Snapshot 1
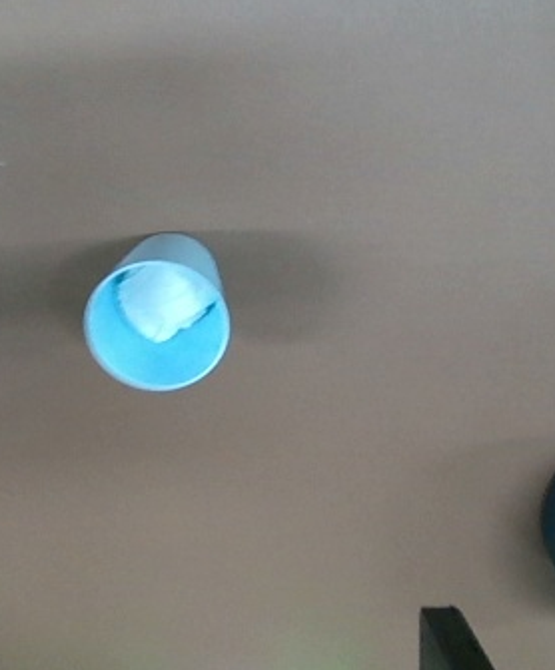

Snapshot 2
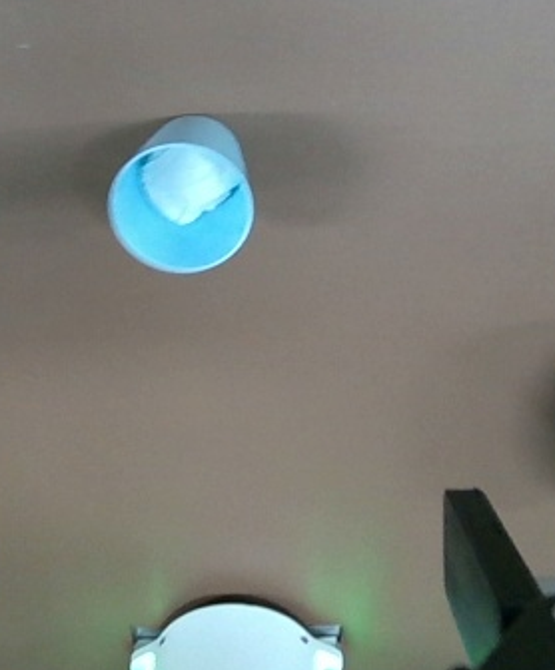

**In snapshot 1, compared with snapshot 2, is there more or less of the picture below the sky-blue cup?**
less

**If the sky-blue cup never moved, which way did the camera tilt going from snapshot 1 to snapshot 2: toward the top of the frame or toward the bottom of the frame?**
toward the bottom of the frame

